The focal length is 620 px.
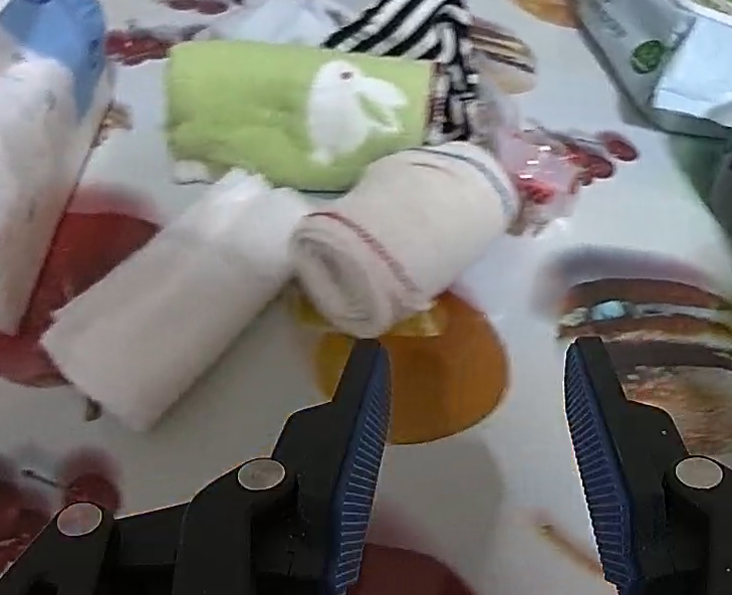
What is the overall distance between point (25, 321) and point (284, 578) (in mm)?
171

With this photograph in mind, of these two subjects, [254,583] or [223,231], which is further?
[223,231]

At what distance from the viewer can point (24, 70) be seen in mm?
192

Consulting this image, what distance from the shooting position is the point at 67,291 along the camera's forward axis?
21.2 centimetres

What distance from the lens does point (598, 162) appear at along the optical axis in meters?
0.288

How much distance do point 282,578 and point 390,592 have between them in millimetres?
99

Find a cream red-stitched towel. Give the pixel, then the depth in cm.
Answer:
[400, 251], 18.2 cm

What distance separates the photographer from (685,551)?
68 millimetres

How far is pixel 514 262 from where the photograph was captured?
24.1cm

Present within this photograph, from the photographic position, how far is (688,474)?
0.244ft

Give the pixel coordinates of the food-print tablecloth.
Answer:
(676, 417)

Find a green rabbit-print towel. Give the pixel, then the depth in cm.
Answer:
(294,111), 22.8 cm

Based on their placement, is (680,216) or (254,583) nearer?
(254,583)

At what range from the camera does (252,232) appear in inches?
8.25

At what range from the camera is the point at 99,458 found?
17.6cm

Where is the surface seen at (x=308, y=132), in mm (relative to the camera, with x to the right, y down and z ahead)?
(-23, -63, 233)

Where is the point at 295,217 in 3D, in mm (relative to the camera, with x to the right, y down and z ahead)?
(-25, -28, 217)

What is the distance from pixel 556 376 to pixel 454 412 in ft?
0.132

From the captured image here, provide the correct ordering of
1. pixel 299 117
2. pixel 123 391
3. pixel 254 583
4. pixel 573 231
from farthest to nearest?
pixel 573 231 > pixel 299 117 > pixel 123 391 > pixel 254 583

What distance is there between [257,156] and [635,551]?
7.96 inches
